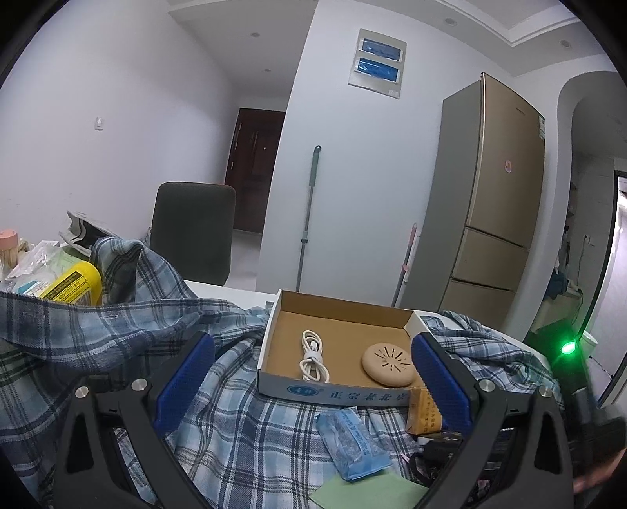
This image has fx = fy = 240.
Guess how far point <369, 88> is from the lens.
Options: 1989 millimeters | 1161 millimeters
1161 millimeters
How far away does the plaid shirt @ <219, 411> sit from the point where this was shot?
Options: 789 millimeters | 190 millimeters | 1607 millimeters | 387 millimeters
190 millimeters
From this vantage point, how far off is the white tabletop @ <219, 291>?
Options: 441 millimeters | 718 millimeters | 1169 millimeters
441 millimeters
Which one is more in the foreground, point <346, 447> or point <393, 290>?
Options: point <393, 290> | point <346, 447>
point <346, 447>
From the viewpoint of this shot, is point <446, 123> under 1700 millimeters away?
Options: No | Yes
Yes
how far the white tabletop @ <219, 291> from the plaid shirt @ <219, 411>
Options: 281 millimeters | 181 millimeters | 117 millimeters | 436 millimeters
281 millimeters
